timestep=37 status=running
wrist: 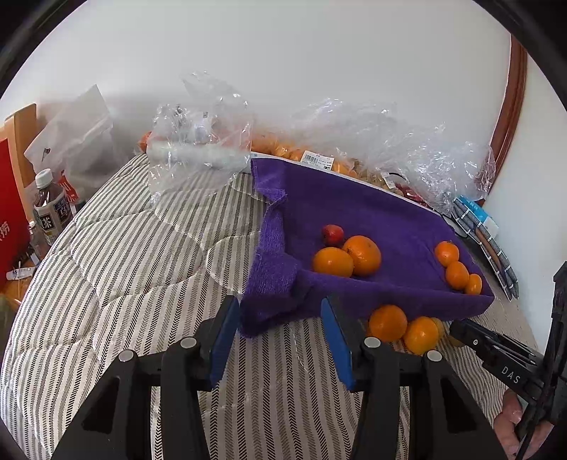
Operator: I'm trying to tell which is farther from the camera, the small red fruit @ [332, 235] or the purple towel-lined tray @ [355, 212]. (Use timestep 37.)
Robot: The purple towel-lined tray
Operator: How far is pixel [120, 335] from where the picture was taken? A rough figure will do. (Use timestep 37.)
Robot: 109 mm
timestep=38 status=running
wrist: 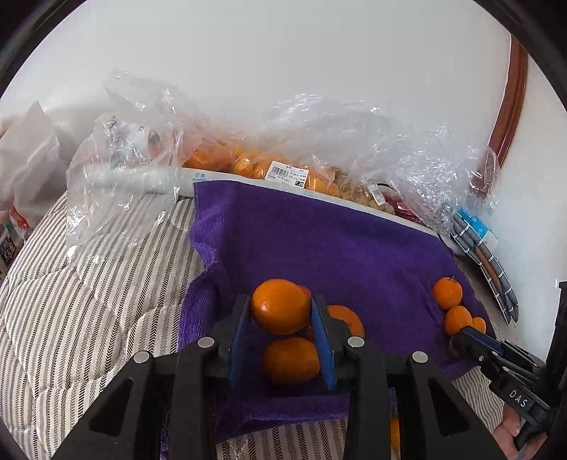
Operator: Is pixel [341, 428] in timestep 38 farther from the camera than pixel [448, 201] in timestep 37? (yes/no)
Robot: No
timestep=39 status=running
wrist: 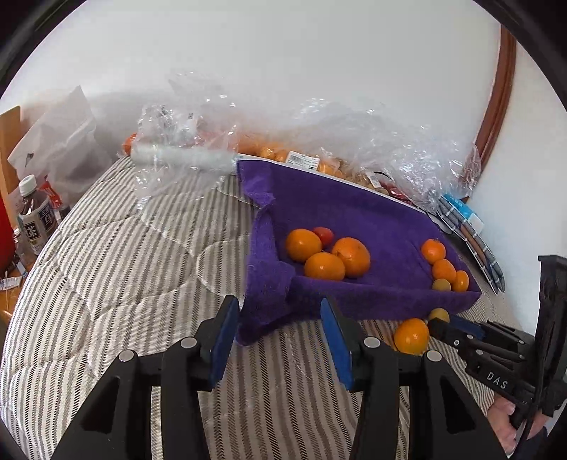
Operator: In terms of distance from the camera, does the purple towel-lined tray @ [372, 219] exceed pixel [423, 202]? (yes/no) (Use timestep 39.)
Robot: No
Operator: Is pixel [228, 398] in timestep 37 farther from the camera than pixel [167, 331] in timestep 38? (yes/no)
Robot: No
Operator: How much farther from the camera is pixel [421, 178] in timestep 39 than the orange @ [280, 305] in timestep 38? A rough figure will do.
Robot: 283 mm
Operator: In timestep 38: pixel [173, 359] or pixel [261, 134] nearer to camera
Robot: Pixel [173, 359]
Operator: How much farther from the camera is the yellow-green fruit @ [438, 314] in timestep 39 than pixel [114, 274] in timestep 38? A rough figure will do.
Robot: 28 mm
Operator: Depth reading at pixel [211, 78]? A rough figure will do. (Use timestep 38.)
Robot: 263 mm
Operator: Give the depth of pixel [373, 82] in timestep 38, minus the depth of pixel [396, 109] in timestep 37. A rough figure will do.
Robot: -82 mm
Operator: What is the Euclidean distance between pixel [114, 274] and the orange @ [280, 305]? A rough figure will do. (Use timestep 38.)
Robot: 141 mm
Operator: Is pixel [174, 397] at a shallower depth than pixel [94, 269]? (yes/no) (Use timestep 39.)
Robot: Yes
